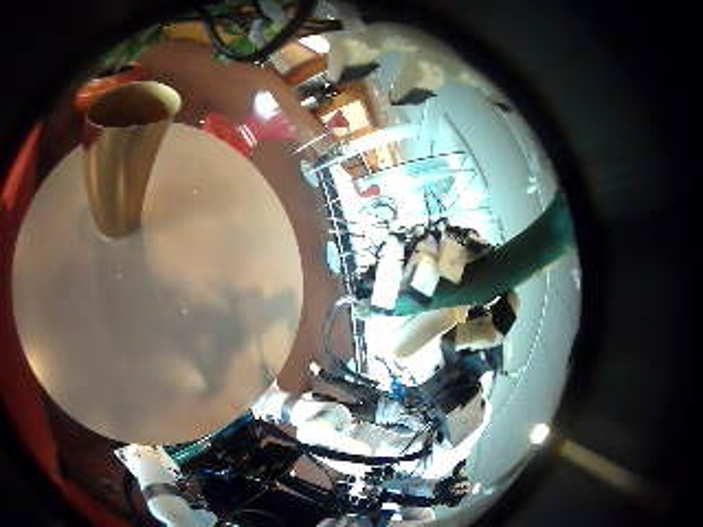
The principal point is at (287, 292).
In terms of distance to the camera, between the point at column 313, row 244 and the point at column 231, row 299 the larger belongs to the point at column 313, row 244.
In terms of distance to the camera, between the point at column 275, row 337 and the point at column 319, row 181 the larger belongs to the point at column 319, row 181.
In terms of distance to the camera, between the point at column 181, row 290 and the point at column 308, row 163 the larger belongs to the point at column 308, row 163.
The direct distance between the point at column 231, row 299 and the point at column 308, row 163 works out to 354.8 centimeters.
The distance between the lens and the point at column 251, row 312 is 46.7 centimeters.
